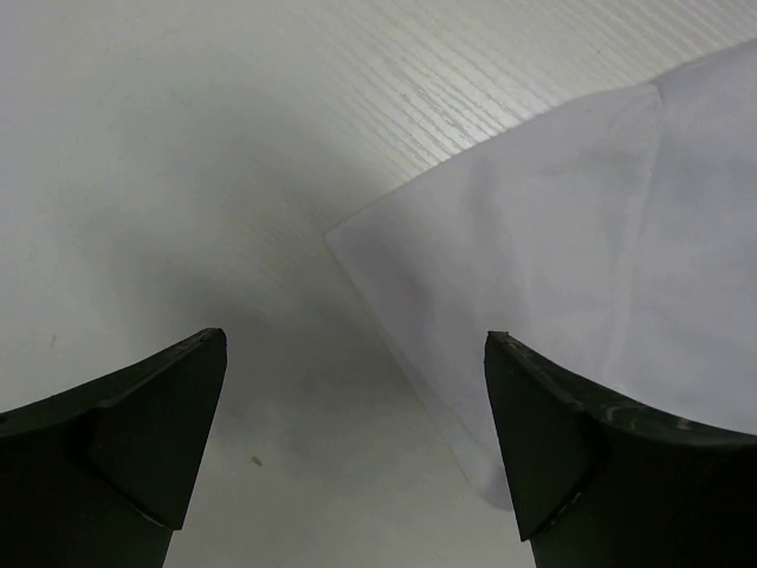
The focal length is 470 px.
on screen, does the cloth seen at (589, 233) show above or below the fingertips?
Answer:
Above.
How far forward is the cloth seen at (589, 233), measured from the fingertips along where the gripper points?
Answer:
About 6.0cm.
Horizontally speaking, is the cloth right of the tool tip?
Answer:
Yep.
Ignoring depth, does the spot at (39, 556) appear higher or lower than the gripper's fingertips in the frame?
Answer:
Lower.
